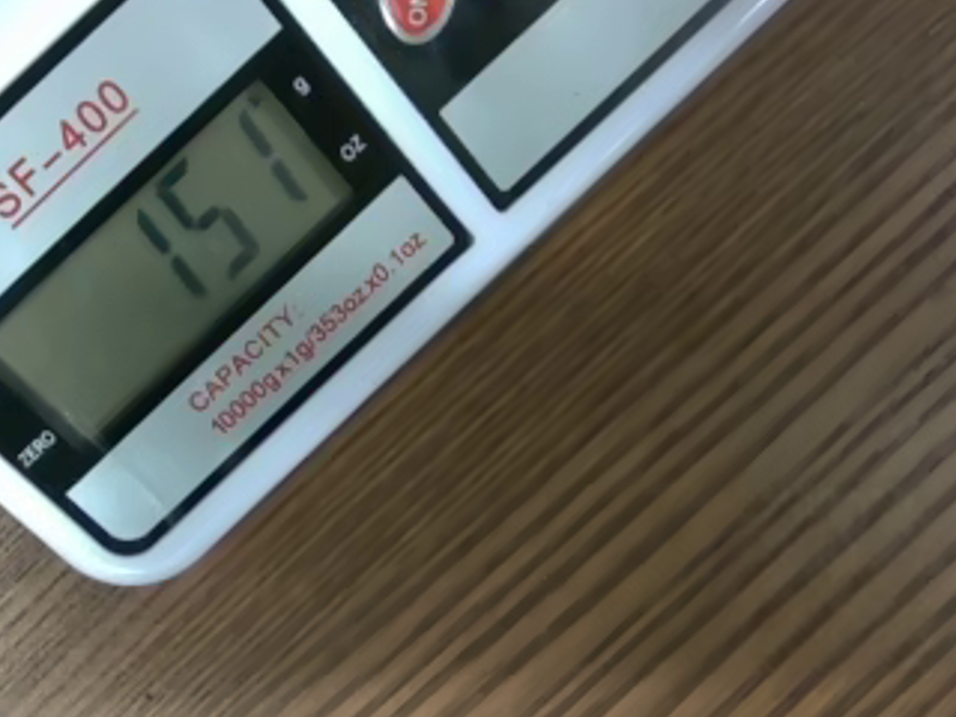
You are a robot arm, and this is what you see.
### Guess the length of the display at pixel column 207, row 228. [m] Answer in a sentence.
End to end, the display at pixel column 207, row 228 spans about 0.05 meters.

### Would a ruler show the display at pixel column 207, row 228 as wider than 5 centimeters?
no

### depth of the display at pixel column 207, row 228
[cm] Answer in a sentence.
From where the picture was taken, the display at pixel column 207, row 228 is about 13 centimeters away.

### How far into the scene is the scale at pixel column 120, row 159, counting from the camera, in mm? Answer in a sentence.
From the lens, the scale at pixel column 120, row 159 is about 125 millimeters away.

